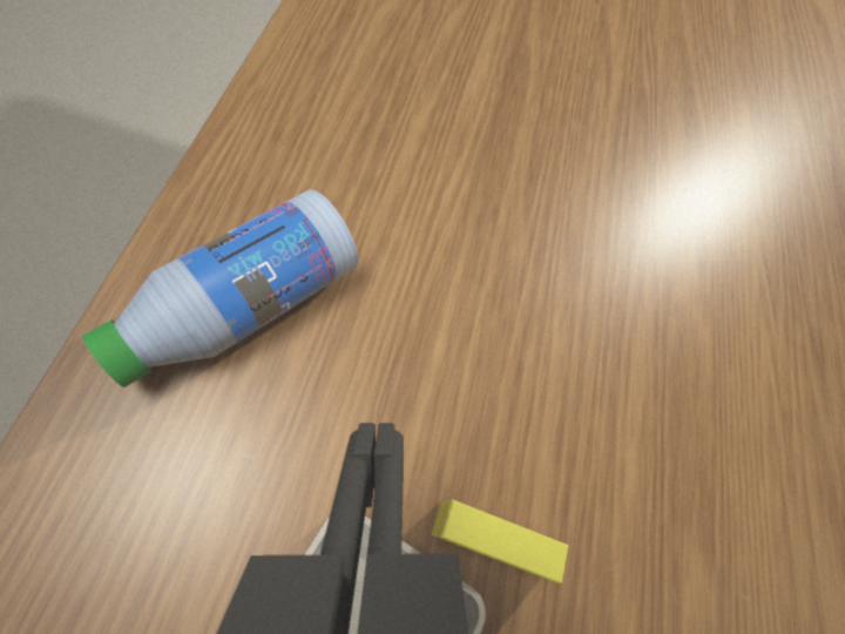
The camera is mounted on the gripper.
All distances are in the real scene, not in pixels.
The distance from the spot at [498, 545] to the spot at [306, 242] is 17.6cm.
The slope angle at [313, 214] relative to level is 1 deg.
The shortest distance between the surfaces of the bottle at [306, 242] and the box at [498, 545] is 12.9cm.
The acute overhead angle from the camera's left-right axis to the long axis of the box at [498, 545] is 19 deg.
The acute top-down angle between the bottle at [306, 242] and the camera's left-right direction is 41 deg.
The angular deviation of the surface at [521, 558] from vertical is 90 deg.
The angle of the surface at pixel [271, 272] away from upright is 56 deg.
